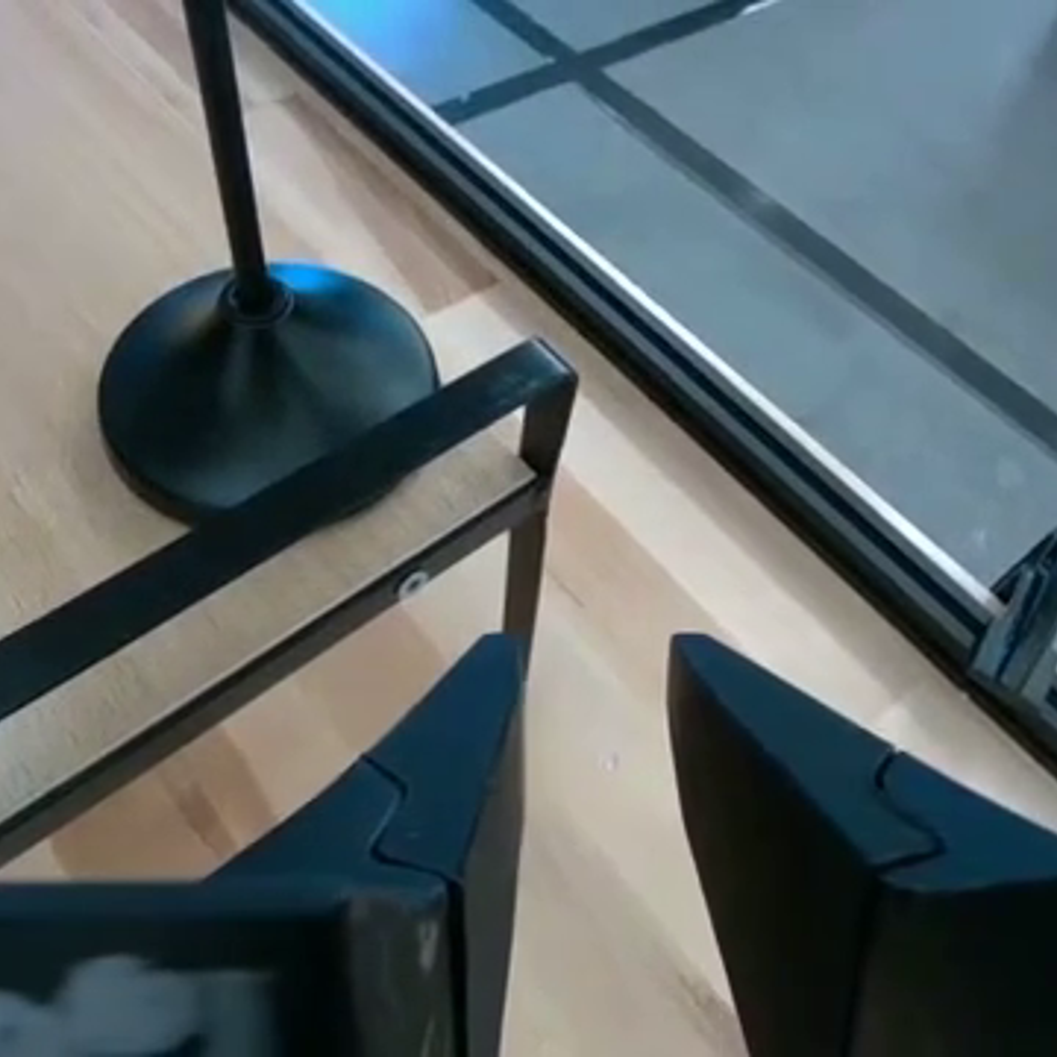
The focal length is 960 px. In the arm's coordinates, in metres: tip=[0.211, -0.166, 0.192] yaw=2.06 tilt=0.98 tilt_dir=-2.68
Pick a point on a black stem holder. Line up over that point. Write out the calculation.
Black stem holder: at (271, 356)
Spot straight below the gripper: (528, 998)
Error right in the image ≈ -0.058 m
Error up in the image ≈ 0.083 m
Image right, in the arm's axes = (cos(yaw), sin(yaw)) = (cos(2.06), sin(2.06)) = (-0.470, 0.883)
Image up, in the arm's axes = (-sin(yaw), cos(yaw)) = (-0.883, -0.470)
Move = error right · image right + error up · image up = -0.058 · (-0.470, 0.883) + 0.083 · (-0.883, -0.470) = (-0.046, -0.090) m
Goal = tip + move = (0.211, -0.166) + (-0.046, -0.090) = (0.165, -0.256) m
Length of the move = √((-0.046)² + (-0.090)²) = 0.101 m
Lined up already (within 0.02 m)? 0.101 ≥ 0.02, so no
